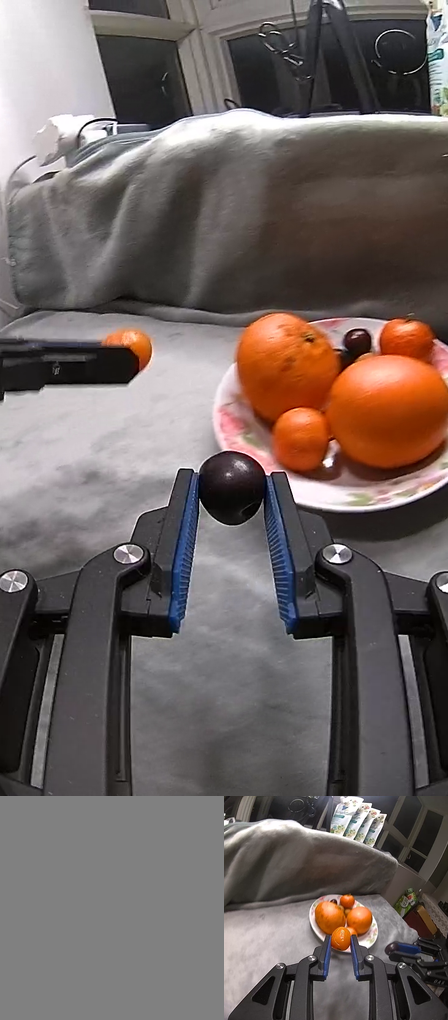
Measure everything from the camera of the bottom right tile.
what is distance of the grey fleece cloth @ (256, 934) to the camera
Roughly 17.8 cm from the viewpoint.
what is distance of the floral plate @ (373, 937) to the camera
Roughly 24.1 cm from the viewpoint.
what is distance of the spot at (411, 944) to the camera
Roughly 14.4 cm from the viewpoint.
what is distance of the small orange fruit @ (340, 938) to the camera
Roughly 11.1 cm from the viewpoint.
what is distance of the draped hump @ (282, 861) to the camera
Roughly 19.8 cm from the viewpoint.
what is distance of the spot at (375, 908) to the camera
Roughly 38.4 cm from the viewpoint.
